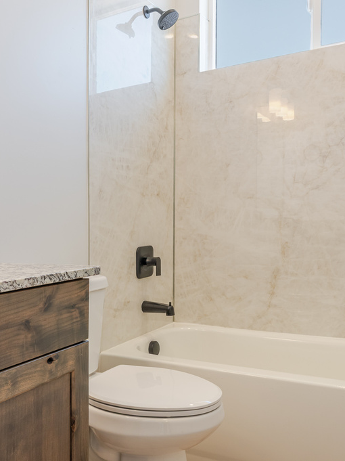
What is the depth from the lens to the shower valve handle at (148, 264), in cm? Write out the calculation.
Opposite edges: (148, 245), (148, 276)
Physical size across the view ≈ 16.7 cm
Apparent size = 276 − 245 = 31 px
Focal length ≈ 460 px
Distance from the camera = focal length × physical size ÷ apparent size = 460 × 16.7 ÷ 31 = 247.8 cm
